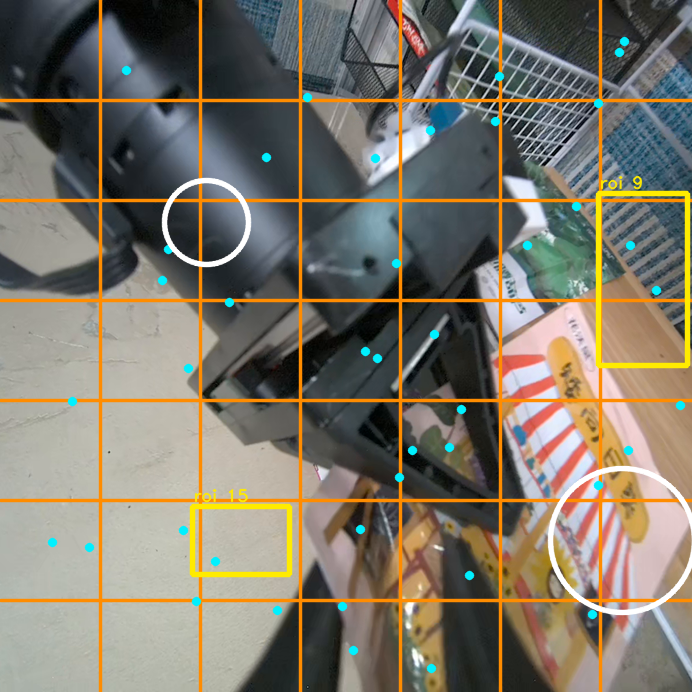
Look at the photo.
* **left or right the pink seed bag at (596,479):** right
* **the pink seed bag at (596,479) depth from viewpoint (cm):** 17.1
